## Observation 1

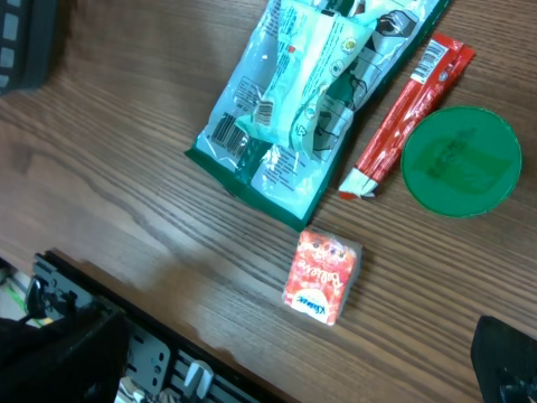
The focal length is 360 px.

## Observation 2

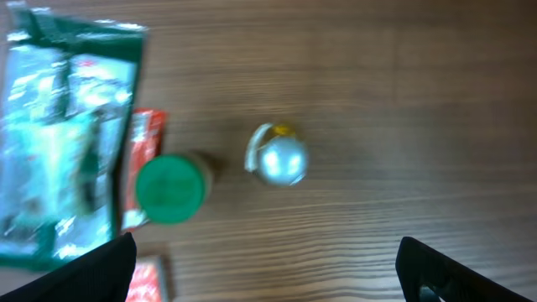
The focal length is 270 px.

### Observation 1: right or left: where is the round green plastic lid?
right

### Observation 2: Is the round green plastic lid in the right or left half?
left

